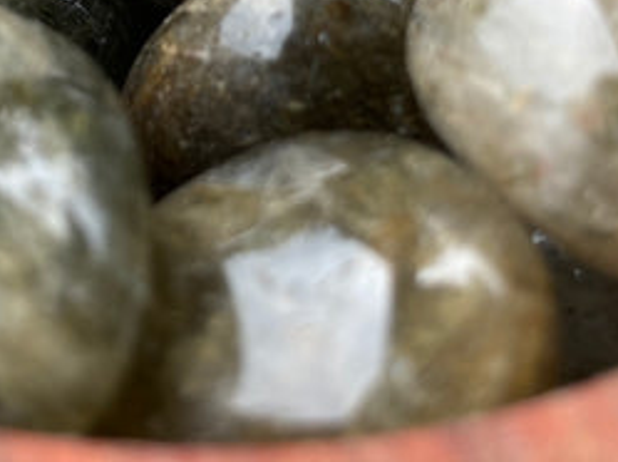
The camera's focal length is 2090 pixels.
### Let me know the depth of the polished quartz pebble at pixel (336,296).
13.0 cm

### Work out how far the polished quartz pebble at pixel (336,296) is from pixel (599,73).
2.2 cm

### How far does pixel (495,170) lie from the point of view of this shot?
13.6 cm

